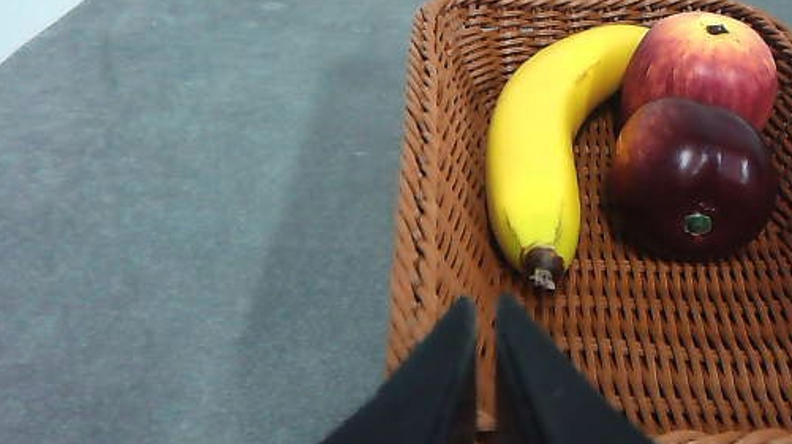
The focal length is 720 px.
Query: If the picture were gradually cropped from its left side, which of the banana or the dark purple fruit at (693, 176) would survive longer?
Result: the dark purple fruit
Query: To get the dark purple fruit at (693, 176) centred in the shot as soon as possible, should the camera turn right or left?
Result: right
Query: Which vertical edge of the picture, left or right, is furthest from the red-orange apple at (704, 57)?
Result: left
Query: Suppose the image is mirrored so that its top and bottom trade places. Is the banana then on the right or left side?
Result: right
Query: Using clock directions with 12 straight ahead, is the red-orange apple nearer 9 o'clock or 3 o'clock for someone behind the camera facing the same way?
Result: 3 o'clock
